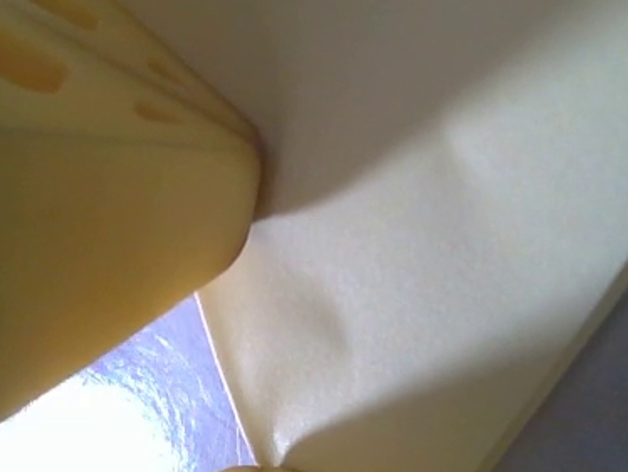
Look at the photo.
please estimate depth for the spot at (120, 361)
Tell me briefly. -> It's about 0.108 meters away.
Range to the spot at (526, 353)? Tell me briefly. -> Close to 0.062 meters.
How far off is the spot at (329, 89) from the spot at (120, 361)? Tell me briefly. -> Somewhere around 0.064 meters.
